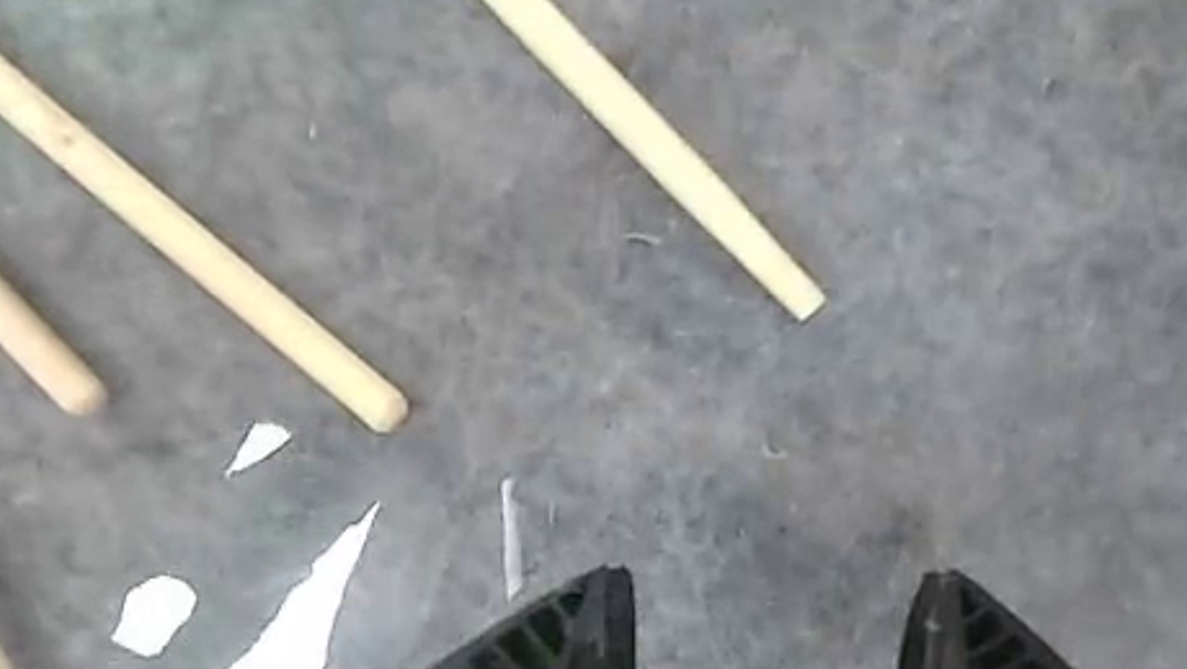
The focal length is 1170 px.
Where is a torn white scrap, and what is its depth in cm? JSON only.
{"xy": [158, 605], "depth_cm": 15.7}
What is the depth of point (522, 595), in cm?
15.5
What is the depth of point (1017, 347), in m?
0.147
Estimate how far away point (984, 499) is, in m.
0.150
